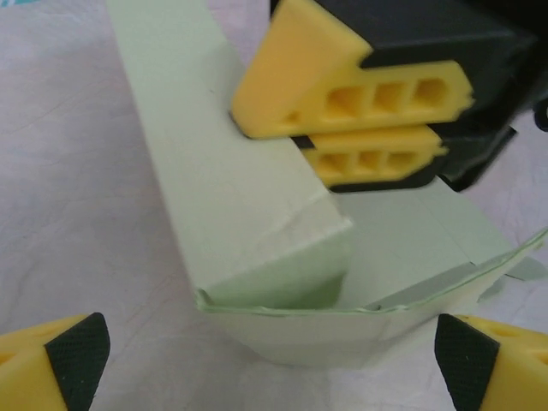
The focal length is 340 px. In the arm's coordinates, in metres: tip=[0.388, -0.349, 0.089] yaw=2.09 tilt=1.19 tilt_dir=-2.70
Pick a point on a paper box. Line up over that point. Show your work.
Paper box: at (317, 277)
Where the gripper would land: (272, 333)
Error right in the picture ≈ 0.009 m
Error up in the picture ≈ 0.010 m
Picture right, in the arm's axes = (cos(yaw), sin(yaw)) = (cos(2.09), sin(2.09)) = (-0.496, 0.868)
Picture up, in the arm's axes = (-sin(yaw), cos(yaw)) = (-0.868, -0.496)
Move = error right × picture right + error up × picture up = 0.009 × (-0.496, 0.868) + 0.010 × (-0.868, -0.496) = (-0.013, 0.003) m
Goal = tip + move = (0.388, -0.349) + (-0.013, 0.003) = (0.375, -0.346) m
Length of the move = √((-0.013)² + 0.003²) = 0.013 m
Lined up before moving (within 0.02 m)? 0.013 < 0.02, so yes
